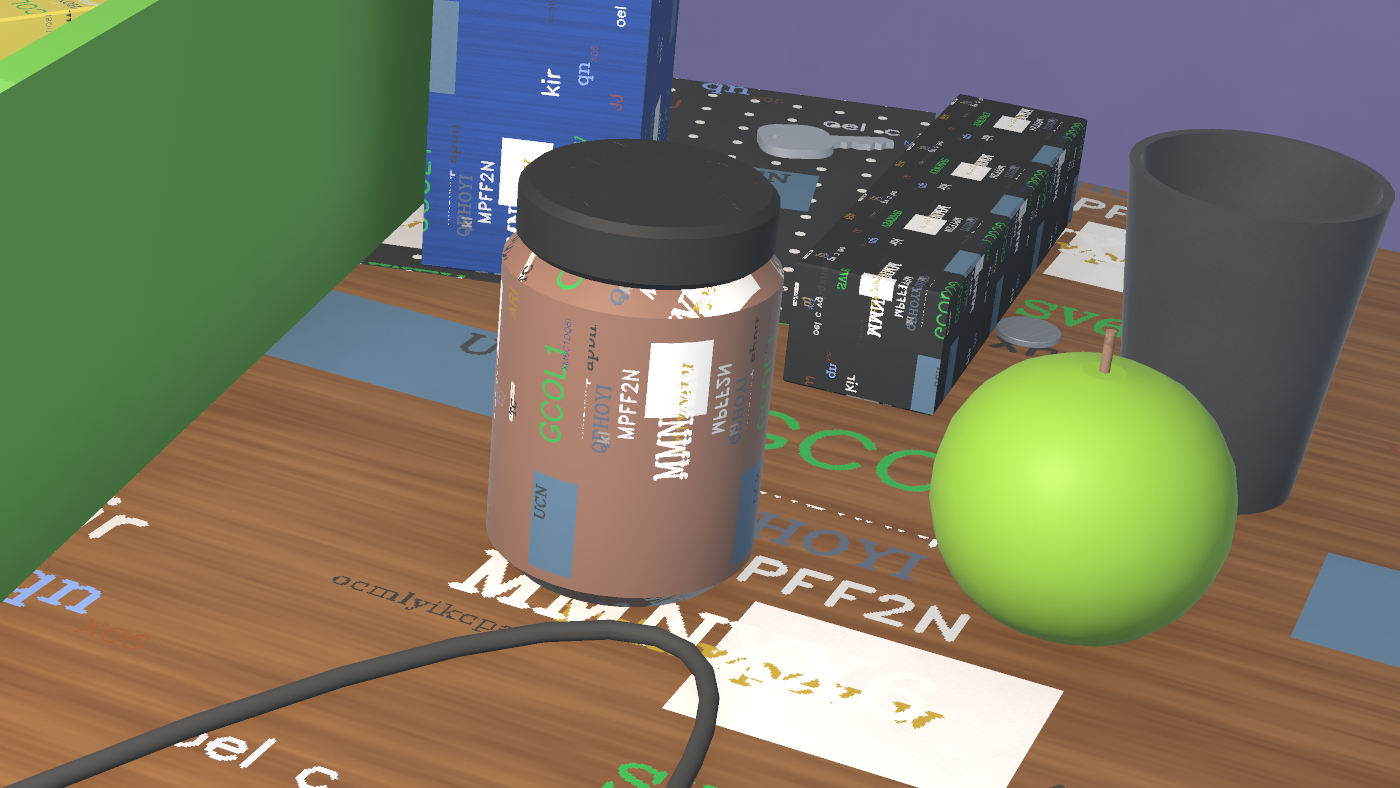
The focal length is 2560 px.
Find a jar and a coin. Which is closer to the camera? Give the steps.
Jar: at (634, 370), depth ≈ 57.4 cm
Coin: at (1028, 332), depth ≈ 77.3 cm
Depths: 57.4 < 77.3
Closer to the camera: jar
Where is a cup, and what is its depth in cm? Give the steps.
Position in the image: (1248, 283)
Edge pixels: (1124, 275), (1340, 352)
Apparent span = √((1340 - 1124)² + (352 - 275)²) = 229 px
Physical span ≈ 5.9 cm
Distance = focal length × physical span / apparent span = 2560 × 5.9 / 229 = 66.0 cm
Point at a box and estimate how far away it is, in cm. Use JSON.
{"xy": [933, 254], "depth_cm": 72.9}
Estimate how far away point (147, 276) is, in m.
0.628
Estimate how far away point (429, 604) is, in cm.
60.0
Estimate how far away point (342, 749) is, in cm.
54.2
